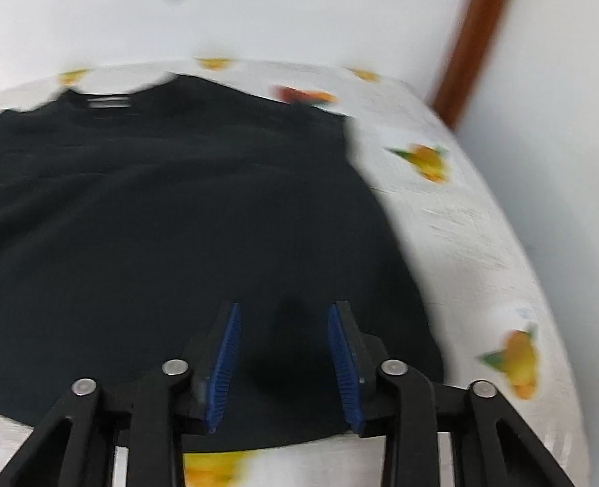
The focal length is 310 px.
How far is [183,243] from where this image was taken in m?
0.183

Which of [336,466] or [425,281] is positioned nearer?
[336,466]

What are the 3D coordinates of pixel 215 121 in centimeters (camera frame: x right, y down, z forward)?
(-8.3, -12.2, 28.8)

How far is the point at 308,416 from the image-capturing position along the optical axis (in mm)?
152

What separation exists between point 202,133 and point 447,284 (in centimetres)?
25.8

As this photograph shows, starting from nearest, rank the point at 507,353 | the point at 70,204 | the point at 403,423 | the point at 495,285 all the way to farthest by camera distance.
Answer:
the point at 403,423 < the point at 70,204 < the point at 507,353 < the point at 495,285

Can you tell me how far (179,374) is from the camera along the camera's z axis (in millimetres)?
71

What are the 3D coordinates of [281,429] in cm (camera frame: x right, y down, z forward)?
(-0.8, 10.0, 14.7)

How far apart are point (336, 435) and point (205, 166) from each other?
20.6 centimetres

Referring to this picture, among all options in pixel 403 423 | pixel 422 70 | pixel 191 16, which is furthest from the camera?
pixel 422 70

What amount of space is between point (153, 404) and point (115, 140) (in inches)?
10.77

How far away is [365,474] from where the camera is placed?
0.474 feet

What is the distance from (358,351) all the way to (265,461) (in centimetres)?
11.1

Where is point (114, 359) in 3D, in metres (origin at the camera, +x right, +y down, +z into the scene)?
(-0.099, 0.064, 0.139)

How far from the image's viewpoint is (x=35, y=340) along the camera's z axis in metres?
0.130

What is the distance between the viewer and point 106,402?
0.062 meters

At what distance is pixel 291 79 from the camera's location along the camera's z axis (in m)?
0.399

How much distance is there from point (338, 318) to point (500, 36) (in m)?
0.562

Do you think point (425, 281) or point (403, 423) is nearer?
point (403, 423)

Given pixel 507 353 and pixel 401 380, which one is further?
pixel 507 353

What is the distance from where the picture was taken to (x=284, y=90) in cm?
37.6

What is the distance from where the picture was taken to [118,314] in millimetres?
153

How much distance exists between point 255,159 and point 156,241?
0.115m
